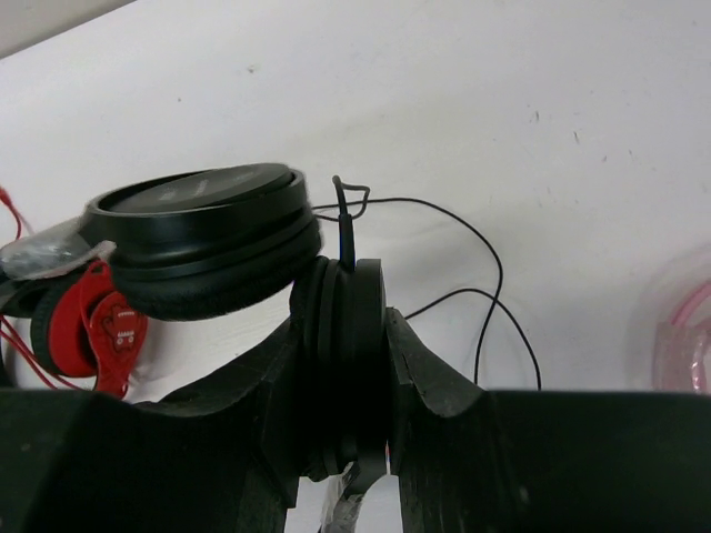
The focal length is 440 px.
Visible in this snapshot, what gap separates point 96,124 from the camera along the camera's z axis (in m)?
0.462

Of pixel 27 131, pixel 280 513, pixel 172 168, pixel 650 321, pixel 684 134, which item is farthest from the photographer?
pixel 27 131

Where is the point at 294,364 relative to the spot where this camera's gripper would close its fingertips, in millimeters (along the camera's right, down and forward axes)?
(-11, 5, -46)

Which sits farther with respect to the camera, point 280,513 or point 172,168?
point 172,168

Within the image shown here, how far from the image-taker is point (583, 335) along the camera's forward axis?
1.087 feet

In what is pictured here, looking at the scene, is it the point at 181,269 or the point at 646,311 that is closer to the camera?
the point at 181,269

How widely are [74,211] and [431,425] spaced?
20.12 inches

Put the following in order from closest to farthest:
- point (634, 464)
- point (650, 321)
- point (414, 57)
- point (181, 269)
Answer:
point (634, 464)
point (181, 269)
point (650, 321)
point (414, 57)

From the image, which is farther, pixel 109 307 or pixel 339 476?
pixel 109 307

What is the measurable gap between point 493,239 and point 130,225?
298 millimetres

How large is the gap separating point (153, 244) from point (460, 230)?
287 mm

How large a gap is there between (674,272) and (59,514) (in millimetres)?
393

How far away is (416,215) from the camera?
37.5cm

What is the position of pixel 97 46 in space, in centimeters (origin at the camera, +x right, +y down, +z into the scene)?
(-30.0, -24.3, 48.2)

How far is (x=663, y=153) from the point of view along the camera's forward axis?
347 millimetres

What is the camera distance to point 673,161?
34.4cm

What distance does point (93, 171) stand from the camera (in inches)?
17.73

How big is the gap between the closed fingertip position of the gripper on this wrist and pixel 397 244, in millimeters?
229

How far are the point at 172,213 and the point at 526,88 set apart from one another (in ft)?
1.174

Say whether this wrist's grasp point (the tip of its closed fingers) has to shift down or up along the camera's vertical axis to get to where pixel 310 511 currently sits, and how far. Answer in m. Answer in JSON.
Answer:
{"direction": "down", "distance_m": 0.178}

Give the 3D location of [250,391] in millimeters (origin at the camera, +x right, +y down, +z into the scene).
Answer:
(-20, 23, 77)

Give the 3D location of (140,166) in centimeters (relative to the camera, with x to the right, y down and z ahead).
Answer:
(-22.9, -9.9, 44.0)

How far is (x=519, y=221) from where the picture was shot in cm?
35.8

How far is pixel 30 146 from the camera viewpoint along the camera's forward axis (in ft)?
1.552

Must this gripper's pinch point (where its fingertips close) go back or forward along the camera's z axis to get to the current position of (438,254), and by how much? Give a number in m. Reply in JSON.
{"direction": "forward", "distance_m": 0.216}

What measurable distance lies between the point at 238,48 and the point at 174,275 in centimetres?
41.0

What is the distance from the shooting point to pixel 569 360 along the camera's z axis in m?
0.330
